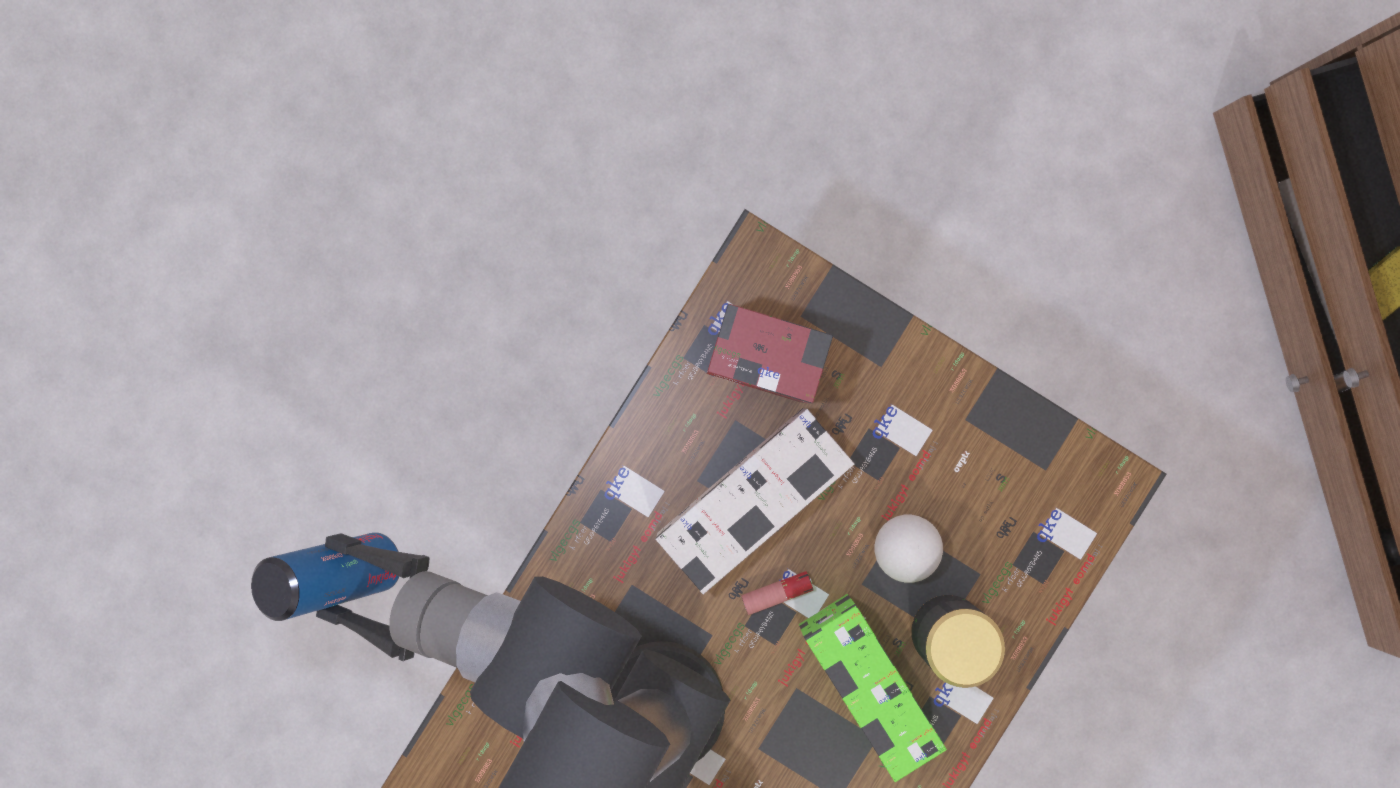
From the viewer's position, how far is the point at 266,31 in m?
2.372

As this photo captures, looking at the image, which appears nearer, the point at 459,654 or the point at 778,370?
the point at 459,654

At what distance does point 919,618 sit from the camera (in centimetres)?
152.4

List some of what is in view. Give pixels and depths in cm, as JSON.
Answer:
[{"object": "box", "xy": [871, 687], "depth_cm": 146.7}, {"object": "battery", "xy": [777, 592], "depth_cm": 153.5}]

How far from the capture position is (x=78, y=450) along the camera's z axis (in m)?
2.372

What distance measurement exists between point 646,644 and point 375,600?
0.942 metres

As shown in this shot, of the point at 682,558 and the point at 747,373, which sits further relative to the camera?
the point at 682,558

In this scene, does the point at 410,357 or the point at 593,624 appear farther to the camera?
the point at 410,357

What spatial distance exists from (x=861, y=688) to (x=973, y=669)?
0.351 ft

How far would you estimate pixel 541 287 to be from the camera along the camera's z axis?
237.2cm

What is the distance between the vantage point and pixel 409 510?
2.372 metres

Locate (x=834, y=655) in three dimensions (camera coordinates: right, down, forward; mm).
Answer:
(128, 248, 1467)

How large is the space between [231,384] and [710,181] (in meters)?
0.799

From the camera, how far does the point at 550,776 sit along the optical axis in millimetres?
1109

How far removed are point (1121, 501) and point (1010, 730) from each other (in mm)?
915

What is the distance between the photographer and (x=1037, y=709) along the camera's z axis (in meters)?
2.373

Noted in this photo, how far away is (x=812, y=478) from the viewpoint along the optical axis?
1484 mm

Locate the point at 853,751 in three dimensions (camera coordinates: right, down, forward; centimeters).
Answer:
(15.5, 36.0, 155.6)
